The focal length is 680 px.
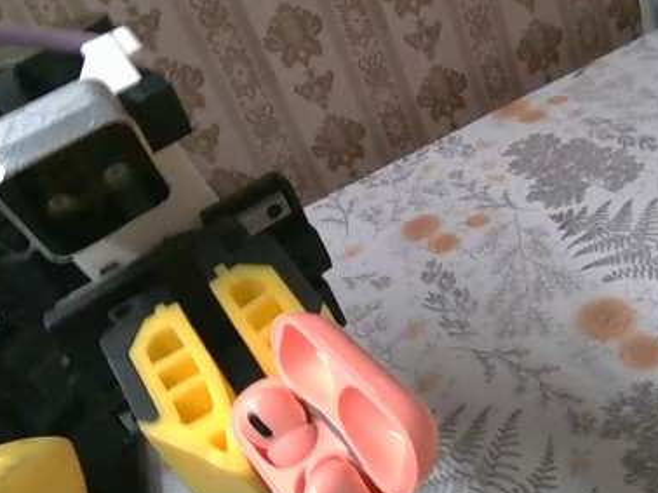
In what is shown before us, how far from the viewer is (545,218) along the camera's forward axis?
22.40 inches

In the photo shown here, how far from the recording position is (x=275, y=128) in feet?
2.572

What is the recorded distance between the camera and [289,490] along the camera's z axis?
0.556ft

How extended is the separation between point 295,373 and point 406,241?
44.9cm

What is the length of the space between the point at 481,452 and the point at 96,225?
0.287 m

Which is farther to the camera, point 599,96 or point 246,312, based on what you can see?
point 599,96

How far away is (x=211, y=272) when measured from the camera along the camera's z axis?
0.745 feet

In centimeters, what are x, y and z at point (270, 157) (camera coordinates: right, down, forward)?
(-6.6, -10.3, 79.7)

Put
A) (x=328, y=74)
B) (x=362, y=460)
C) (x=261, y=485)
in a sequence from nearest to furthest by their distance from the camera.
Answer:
(x=362, y=460) < (x=261, y=485) < (x=328, y=74)

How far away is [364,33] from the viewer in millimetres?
763

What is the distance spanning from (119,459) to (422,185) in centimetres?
37.2

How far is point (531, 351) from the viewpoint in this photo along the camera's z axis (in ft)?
1.503

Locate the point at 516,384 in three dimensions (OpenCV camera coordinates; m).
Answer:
(0.123, 0.090, 0.440)

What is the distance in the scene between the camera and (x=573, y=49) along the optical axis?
33.14 inches

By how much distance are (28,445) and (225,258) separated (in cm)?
13.8

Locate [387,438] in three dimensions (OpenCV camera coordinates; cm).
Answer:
(1.4, 4.4, 15.9)

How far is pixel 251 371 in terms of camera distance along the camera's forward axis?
24.6 centimetres

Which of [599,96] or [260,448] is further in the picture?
[599,96]

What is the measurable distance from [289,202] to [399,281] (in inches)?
12.94

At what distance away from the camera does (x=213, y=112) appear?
0.757 m

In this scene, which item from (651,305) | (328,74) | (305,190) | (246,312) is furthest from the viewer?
(305,190)

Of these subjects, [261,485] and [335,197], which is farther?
[335,197]

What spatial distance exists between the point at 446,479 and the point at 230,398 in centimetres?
24.7
